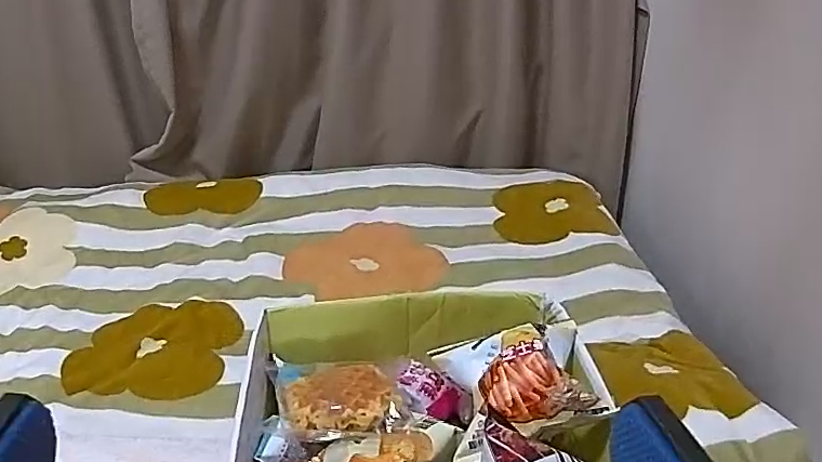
In terms of the image's left and right, which way does the orange stick snack bag at x=527, y=378 go to reach the round waffle cookie at x=340, y=395?
a. left b. right
a.
Quick check: is the round waffle cookie at x=340, y=395 more than 0.11 m wide?
a. No b. Yes
a.
